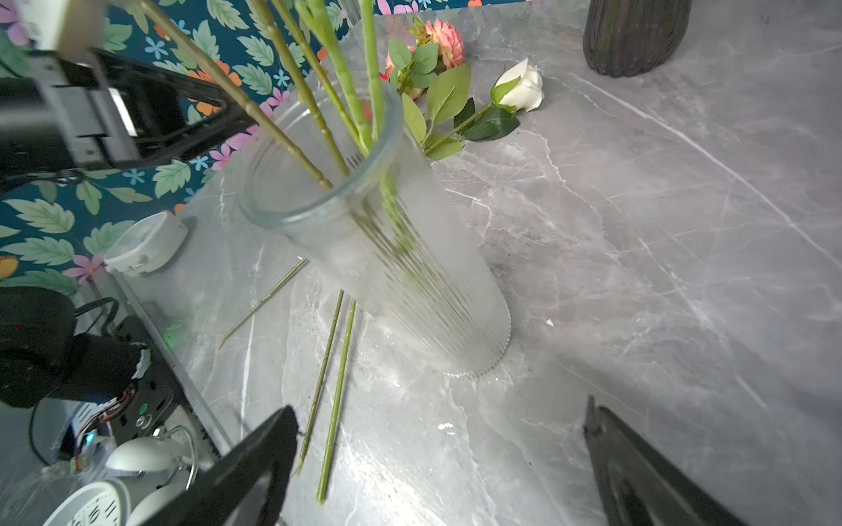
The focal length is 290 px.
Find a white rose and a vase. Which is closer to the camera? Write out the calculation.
White rose: at (522, 94), depth ≈ 34.1 cm
Vase: at (633, 30), depth ≈ 30.8 cm
Depths: 30.8 < 34.1
Closer to the camera: vase
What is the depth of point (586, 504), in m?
0.18
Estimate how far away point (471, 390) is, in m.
0.24
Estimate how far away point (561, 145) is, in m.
0.33
